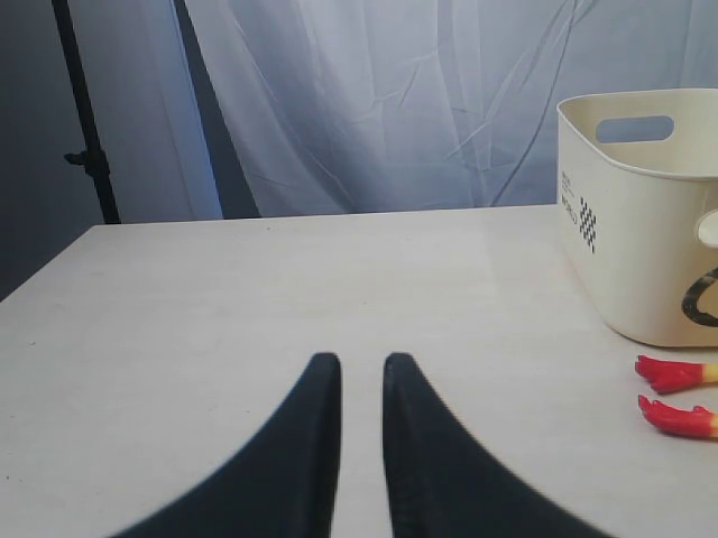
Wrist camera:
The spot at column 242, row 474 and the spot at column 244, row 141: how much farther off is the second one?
Looks like 84.3 centimetres.
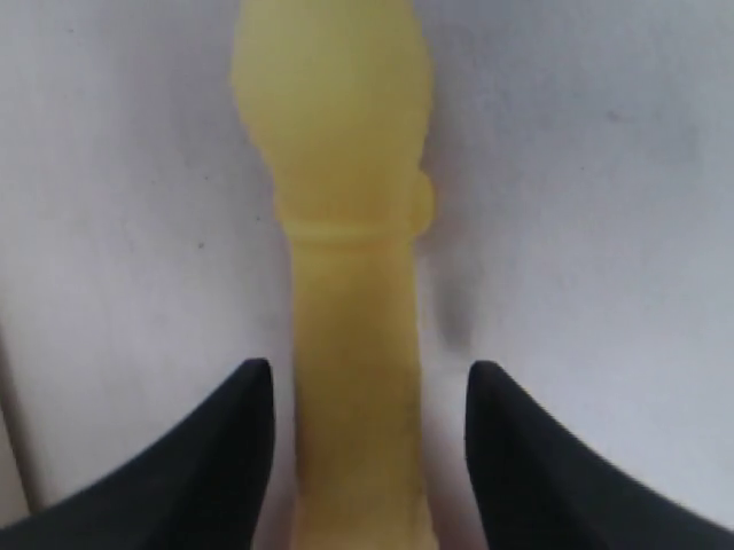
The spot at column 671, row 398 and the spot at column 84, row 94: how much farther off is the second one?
Looks like 2.5 centimetres.
